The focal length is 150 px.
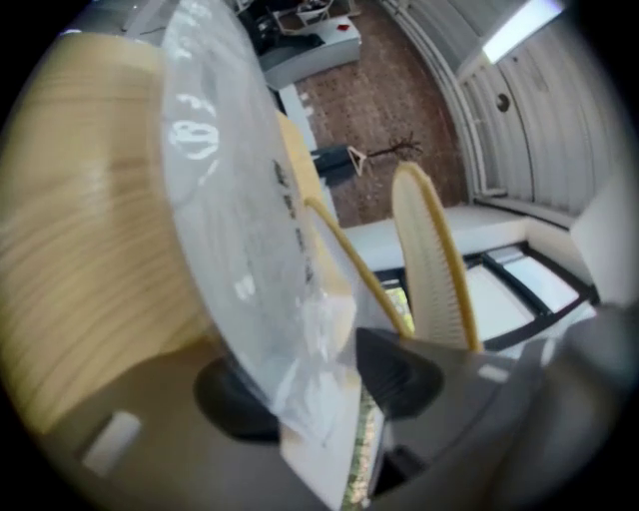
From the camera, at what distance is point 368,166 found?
1.93 m

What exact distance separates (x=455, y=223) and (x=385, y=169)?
121.2 centimetres

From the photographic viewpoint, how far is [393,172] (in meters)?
1.88

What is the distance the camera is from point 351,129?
1.76 metres

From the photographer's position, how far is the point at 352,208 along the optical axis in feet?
7.29

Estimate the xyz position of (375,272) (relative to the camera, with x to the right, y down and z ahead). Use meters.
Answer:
(0.526, 0.173, 1.375)

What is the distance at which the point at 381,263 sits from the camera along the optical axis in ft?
4.35

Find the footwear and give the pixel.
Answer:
(429, 258)

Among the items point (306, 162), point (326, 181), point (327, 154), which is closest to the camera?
point (306, 162)

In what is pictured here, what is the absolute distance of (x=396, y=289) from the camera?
4.355ft

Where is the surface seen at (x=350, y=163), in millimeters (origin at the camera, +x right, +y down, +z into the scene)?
(400, -1212, 1782)

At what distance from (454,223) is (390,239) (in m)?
0.74

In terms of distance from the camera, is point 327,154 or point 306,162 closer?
point 306,162

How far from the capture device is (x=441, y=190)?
1772 millimetres

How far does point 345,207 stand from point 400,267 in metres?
1.33

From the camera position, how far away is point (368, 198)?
2110mm

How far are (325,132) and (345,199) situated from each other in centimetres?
106.4

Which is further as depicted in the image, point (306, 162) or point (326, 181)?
point (326, 181)
